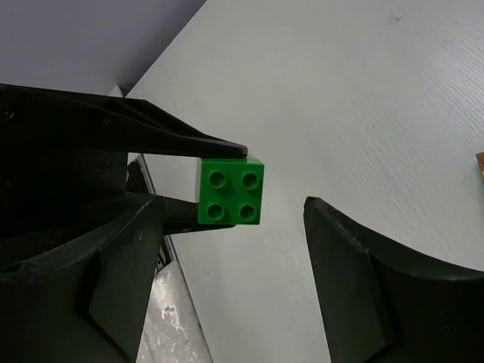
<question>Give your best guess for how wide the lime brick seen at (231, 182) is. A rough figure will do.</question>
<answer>3 centimeters</answer>
